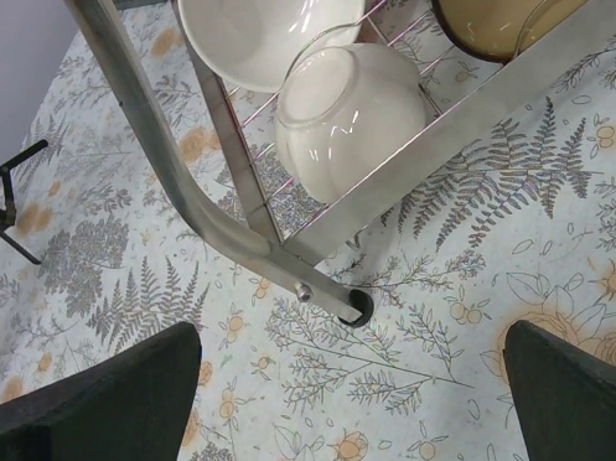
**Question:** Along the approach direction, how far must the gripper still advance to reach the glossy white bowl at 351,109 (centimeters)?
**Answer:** About 15.8cm.

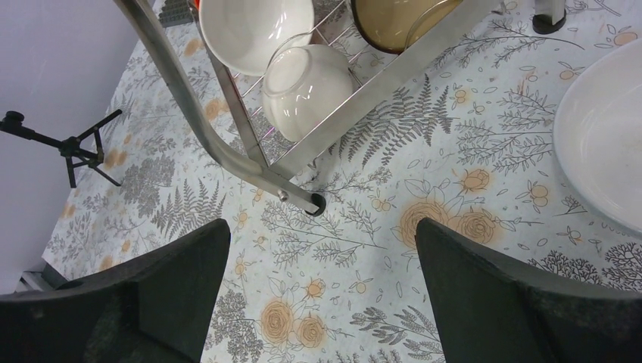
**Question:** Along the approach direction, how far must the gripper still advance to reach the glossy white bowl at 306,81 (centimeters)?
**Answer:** About 16.5cm.

